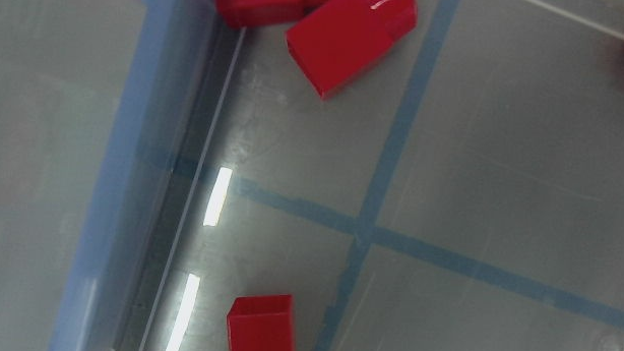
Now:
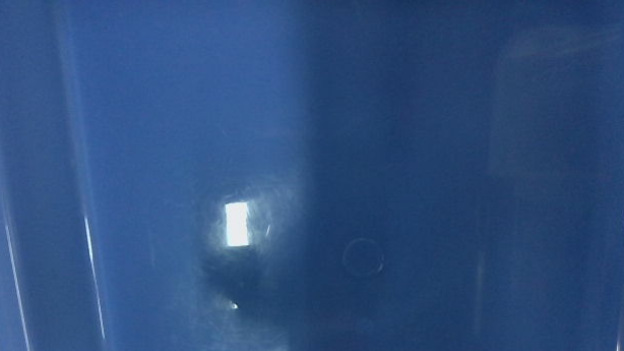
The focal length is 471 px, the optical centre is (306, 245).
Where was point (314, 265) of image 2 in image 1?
out of view
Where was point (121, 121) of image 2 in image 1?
out of view
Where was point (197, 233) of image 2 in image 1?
out of view
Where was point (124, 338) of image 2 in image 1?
out of view
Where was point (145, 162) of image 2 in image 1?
out of view
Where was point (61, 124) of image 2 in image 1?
out of view
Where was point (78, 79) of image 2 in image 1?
out of view
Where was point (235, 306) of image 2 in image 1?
out of view
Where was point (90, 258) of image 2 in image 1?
out of view
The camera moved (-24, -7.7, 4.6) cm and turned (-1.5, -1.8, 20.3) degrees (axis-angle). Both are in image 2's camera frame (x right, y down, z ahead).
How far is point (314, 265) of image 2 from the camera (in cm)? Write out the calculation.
Same point in image 1: out of view, so can't triangulate
Depth by eye ≈ 18.7 cm
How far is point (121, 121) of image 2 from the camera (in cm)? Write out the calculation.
Same point in image 1: out of view, so can't triangulate
Depth by eye ≈ 17.5 cm
